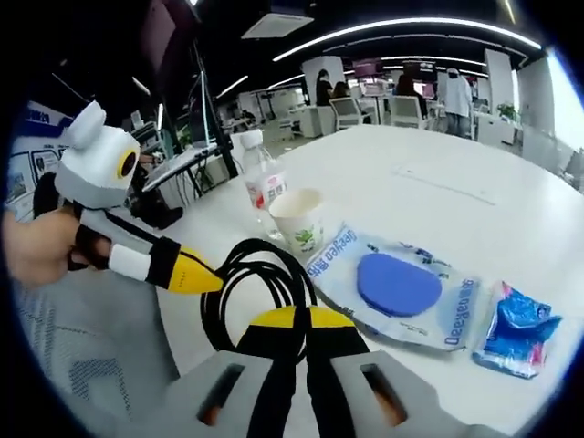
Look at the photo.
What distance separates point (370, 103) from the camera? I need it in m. ~2.825 m
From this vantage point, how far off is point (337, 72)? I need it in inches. ~165.0 in
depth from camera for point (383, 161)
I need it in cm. ~49.5 cm
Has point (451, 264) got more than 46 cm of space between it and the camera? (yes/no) no
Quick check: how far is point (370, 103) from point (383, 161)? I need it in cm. ~321.5 cm
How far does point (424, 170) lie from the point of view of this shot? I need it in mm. ~410 mm
